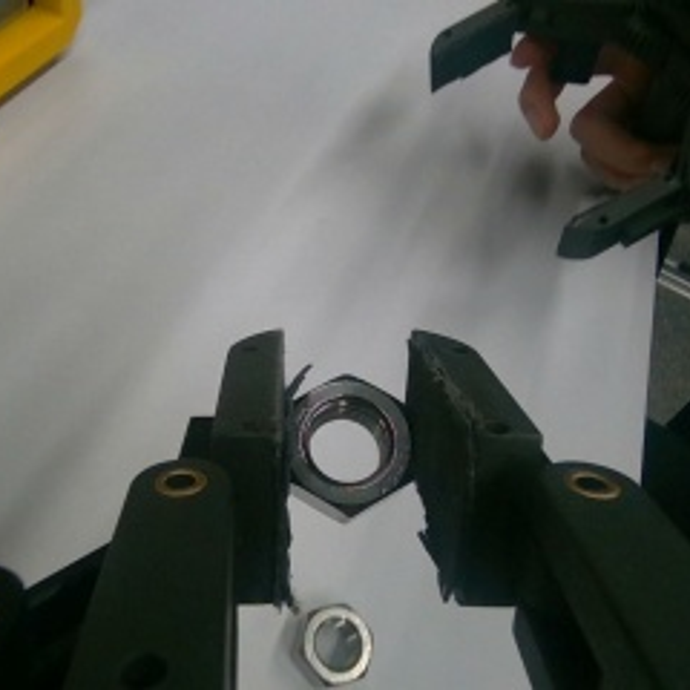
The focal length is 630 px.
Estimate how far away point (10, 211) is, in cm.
24.7
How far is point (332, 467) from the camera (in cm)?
22.2
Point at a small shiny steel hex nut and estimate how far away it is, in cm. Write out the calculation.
Pixel: (332, 654)
Edge pixels: (297, 645), (372, 645)
Apparent size = 372 - 297 = 75 px
Actual size ≈ 2.2 cm
Depth = focal length · actual size / apparent size = 630 · 2.2 / 75 = 18.5 cm
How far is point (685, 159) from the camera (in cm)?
22.2
